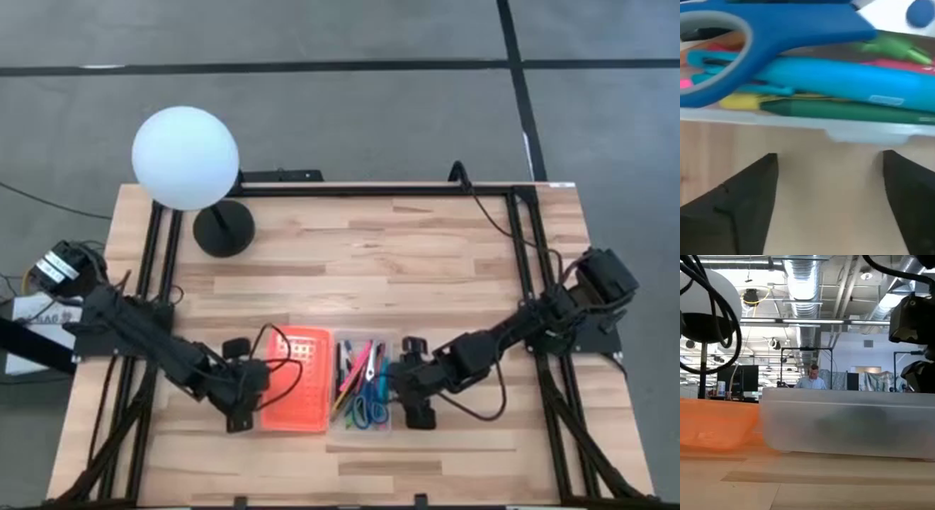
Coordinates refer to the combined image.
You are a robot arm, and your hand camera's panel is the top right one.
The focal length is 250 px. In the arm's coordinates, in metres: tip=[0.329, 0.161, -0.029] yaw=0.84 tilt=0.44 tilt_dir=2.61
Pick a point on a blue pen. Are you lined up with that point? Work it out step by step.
Blue pen: pixel (895, 86)
Where the gripper would land: (830, 163)
Gap right in the picture ≈ 0.018 m
Gap up in the picture ≈ 0.026 m
Picture right, in the arm's axes = (cos(yaw), sin(yaw)) = (cos(0.84), sin(0.84)) = (0.667, 0.745)
Picture up, in the arm's axes = (-sin(yaw), cos(yaw)) = (-0.745, 0.667)
Move = gap right * picture right + gap up * picture up = 0.018 * (0.667, 0.745) + 0.026 * (-0.745, 0.667) = (-0.007, 0.031) m
Target = tip + move = (0.329, 0.161) + (-0.007, 0.031) = (0.322, 0.192) m
Distance to move = sqrt((-0.007)^2 + 0.031^2) = 0.032 m
Lined up (within 0.02 m)? 0.032 >= 0.02, so no
